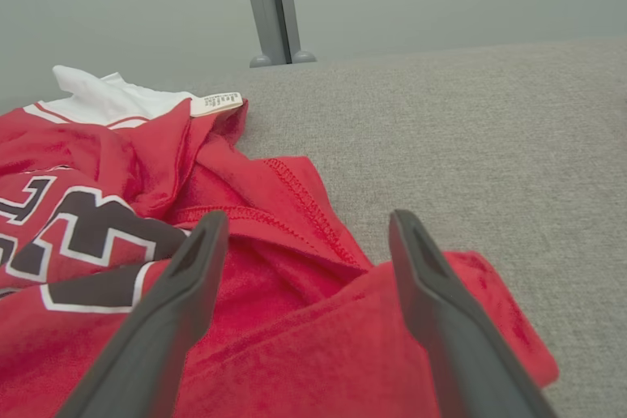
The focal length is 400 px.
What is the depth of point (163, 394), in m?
0.065
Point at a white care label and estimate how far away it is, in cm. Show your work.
Location: (206, 105)
Edge pixels: (191, 108), (242, 98)
Size in the image = sqrt((242 - 191)^2 + (108 - 98)^2) = 52 px
Physical size: about 3.0 cm
Depth = focal length * physical size / size in the image = 400 * 3.0 / 52 = 23.1 cm
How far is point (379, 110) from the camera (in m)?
0.261
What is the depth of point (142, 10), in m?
0.637
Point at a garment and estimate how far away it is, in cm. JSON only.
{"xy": [44, 188], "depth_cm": 18.9}
